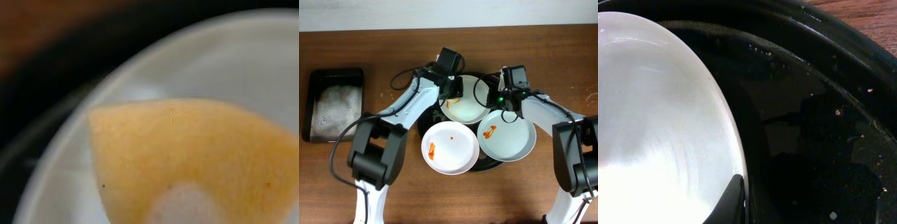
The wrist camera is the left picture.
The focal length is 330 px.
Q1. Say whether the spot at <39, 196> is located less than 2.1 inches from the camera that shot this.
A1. no

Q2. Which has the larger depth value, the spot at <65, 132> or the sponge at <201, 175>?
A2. spot at <65, 132>

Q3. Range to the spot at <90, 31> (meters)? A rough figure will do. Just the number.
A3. 0.13

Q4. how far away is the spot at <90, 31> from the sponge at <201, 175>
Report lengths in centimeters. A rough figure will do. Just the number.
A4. 7

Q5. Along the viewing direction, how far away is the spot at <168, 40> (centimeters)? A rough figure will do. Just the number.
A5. 13

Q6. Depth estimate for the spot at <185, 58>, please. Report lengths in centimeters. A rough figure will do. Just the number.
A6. 13

